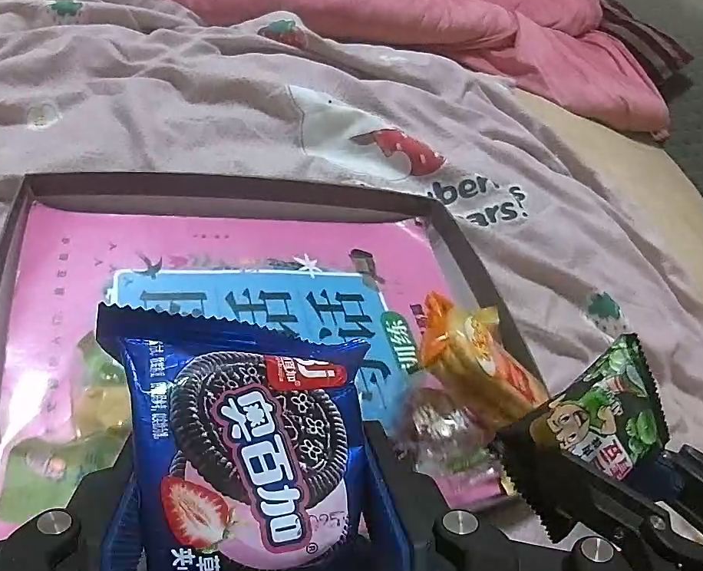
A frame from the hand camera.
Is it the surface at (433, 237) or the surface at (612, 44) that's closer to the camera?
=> surface at (433, 237)
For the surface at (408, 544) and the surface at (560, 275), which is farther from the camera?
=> surface at (560, 275)
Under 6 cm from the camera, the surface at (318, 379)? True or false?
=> false
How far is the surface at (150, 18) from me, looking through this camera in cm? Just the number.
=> 46
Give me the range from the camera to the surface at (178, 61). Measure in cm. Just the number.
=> 41
